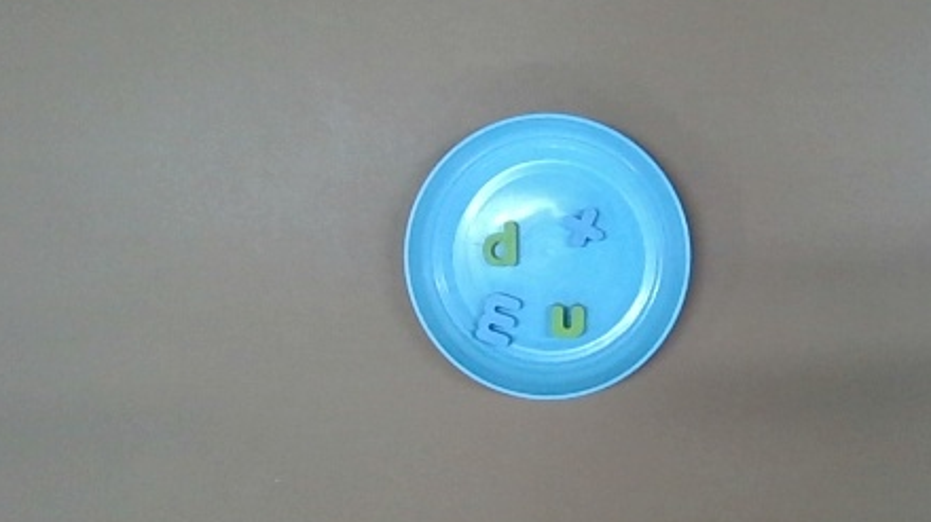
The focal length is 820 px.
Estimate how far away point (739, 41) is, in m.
0.581
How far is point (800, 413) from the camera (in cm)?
60.2
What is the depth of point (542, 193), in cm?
59.0
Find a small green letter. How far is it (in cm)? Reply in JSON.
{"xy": [504, 246], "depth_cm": 59.1}
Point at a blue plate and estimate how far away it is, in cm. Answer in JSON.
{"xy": [546, 252], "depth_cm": 59.3}
